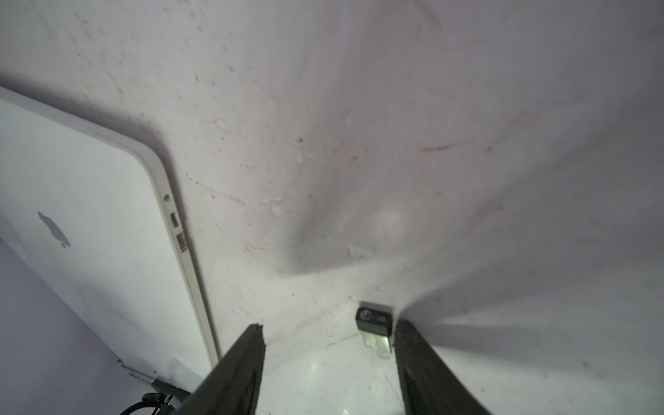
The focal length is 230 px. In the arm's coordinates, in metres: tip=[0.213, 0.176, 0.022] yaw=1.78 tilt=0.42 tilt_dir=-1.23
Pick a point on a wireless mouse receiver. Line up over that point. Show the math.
Wireless mouse receiver: pixel (373, 319)
Where the gripper would land: (341, 307)
Gap right in the image ≈ 0.015 m
Gap up in the image ≈ 0.004 m
Image right, in the arm's axes = (cos(yaw), sin(yaw)) = (cos(1.78), sin(1.78)) = (-0.208, 0.978)
Image up, in the arm's axes = (-sin(yaw), cos(yaw)) = (-0.978, -0.208)
Move = gap right · image right + gap up · image up = 0.015 · (-0.208, 0.978) + 0.004 · (-0.978, -0.208) = (-0.007, 0.014) m
Target = tip + move = (0.213, 0.176) + (-0.007, 0.014) = (0.206, 0.190) m
Length of the move = √((-0.007)² + 0.014²) = 0.016 m
Lined up to begin with (within 0.02 m)? 0.016 < 0.02, so yes
